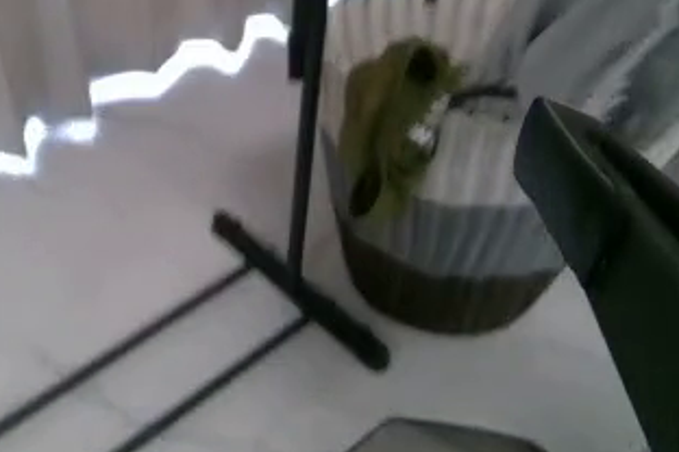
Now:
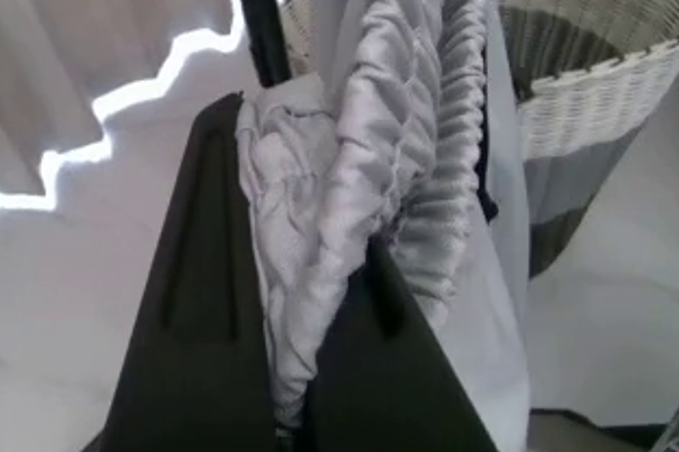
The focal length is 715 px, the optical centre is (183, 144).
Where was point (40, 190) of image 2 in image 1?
[23, 152]
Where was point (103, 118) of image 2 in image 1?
[95, 102]
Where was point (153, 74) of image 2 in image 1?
[153, 70]
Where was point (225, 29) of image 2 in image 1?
[233, 46]
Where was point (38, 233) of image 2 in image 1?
[11, 196]
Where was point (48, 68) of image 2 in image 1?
[61, 34]
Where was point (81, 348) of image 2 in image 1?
[32, 313]
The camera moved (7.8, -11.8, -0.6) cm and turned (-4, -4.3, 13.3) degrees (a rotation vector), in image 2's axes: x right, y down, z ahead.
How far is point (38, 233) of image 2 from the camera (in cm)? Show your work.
Match in image 1: (11, 196)
Lens distortion: small
Without the rotation = (11, 196) rotated by (4, 4.3, -13.3) degrees = (77, 177)
Parallax in y = 177 − 233 = -56 px
Pixels from centre = 177 − 144 = 33 px
Depth = (focal length × move down − pixels from centre × move ahead) / parallax = (715 × (-11.8) − 33 × (-0.6)) / (-56) = (-8437 − (-19.8)) / (-56) = -8417.2 / (-56) = 150.3 cm
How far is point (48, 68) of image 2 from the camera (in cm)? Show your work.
Match in image 1: (61, 34)
Lens distortion: small
Without the rotation = (61, 34) rotated by (4, 4.3, -13.3) degrees = (86, 9)
Parallax in y = 9 − 68 = -59 px
Pixels from centre = 9 − 144 = -135 px
Depth = (focal length × move down − pixels from centre × move ahead) / parallax = (715 × (-11.8) − (-135) × (-0.6)) / (-59) = (-8437 − 81) / (-59) = -8518 / (-59) = 144.4 cm
